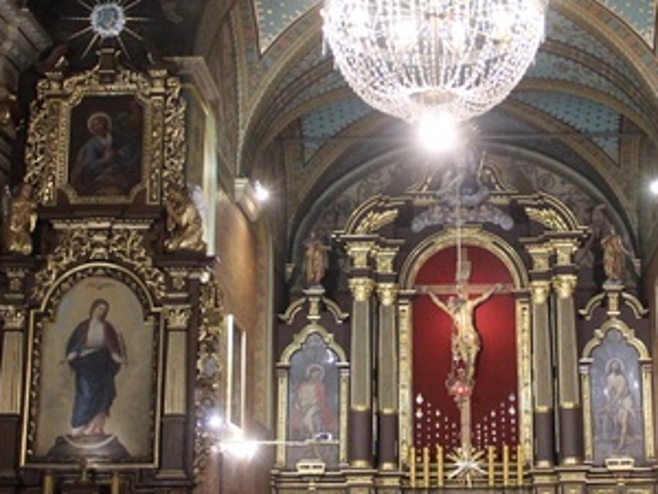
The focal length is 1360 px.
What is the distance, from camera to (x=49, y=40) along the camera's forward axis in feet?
48.0

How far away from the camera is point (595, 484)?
2212cm

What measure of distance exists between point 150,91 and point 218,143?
2.43 metres

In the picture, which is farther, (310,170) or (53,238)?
(310,170)

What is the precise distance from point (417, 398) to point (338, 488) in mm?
2308

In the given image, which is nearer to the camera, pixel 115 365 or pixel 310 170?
pixel 115 365

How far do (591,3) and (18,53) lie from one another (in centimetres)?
758

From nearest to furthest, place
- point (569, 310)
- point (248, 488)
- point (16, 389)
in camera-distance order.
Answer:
point (16, 389) → point (248, 488) → point (569, 310)

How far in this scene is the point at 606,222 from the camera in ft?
78.6

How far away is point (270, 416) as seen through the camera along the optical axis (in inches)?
911

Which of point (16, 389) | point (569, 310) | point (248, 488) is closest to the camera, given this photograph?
point (16, 389)

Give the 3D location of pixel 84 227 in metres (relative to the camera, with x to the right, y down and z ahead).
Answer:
(-2.47, -0.21, 14.33)

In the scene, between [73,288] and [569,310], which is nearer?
[73,288]

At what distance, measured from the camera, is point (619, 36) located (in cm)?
1797

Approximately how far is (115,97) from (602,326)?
11.5 meters

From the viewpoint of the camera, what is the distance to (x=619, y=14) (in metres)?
17.8

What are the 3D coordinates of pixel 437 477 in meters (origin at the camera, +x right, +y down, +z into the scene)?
(1.83, 3.86, 22.89)

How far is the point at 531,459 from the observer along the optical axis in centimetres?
2267

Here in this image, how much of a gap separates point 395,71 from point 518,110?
43.4 ft

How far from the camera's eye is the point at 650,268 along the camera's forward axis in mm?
23050

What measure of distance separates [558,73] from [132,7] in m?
8.49

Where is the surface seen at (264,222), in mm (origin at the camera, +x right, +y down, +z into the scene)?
(-1014, -389, 22152)

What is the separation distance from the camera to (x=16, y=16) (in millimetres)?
13936
